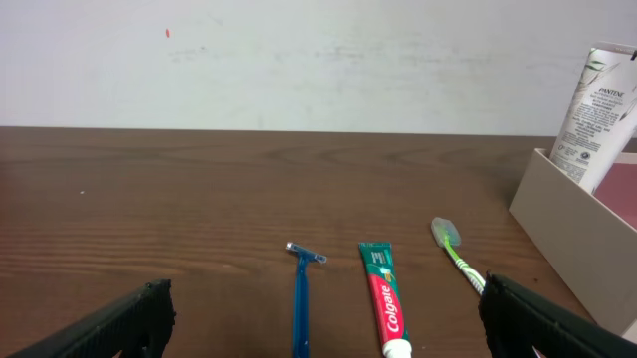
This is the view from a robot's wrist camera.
offset to the blue razor, gripper frame = left 16 mm, then down 155 mm, then forward 147 mm
gripper-frame offset to the toothpaste tube located at (386, 304) = right 57 mm, then down 145 mm, then forward 129 mm
TCP to the green toothbrush along tool axis = 232 mm
forward gap from the gripper tips along the gripper's axis to the white tube located at (597, 113) = 240 mm
